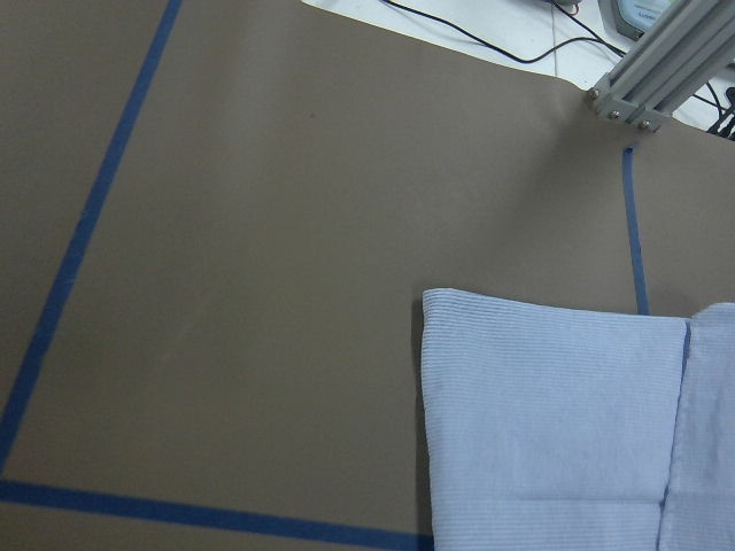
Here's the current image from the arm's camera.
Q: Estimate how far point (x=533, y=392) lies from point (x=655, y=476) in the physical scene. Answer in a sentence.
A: Point (x=655, y=476) and point (x=533, y=392) sit about 4.1 inches from each other.
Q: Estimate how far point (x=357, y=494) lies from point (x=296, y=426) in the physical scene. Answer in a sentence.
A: Point (x=296, y=426) and point (x=357, y=494) sit about 2.2 inches from each other.
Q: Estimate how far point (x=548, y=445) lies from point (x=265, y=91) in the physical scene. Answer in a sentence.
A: Point (x=265, y=91) and point (x=548, y=445) sit about 13.6 inches from each other.
